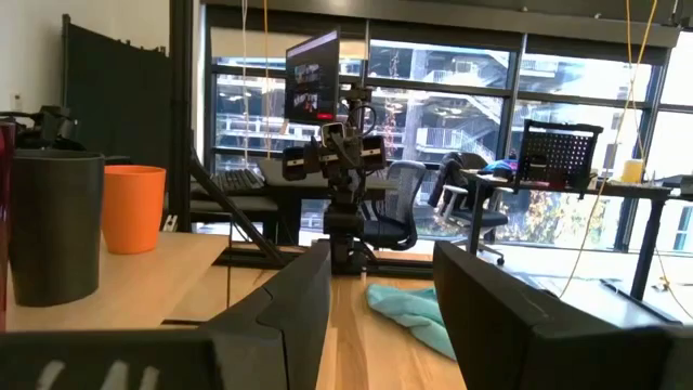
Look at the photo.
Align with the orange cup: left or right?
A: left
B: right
A
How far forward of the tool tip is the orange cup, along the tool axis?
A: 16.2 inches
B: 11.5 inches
B
